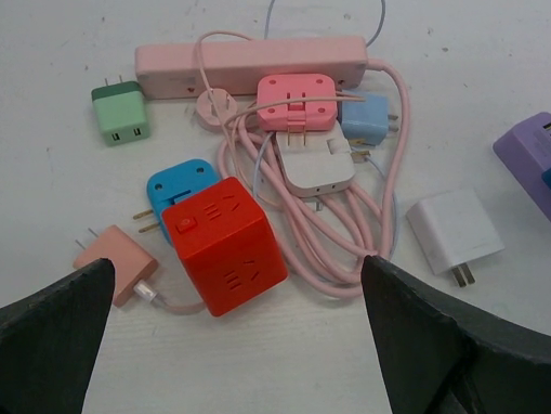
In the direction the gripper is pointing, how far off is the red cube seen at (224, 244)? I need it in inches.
approx. 2.6 in
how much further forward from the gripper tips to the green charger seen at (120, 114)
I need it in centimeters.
approx. 20.0 cm
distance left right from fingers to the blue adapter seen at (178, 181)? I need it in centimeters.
left: 5.8 cm
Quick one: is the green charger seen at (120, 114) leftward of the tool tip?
yes
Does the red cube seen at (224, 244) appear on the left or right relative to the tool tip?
left
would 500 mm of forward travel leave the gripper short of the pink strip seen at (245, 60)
no
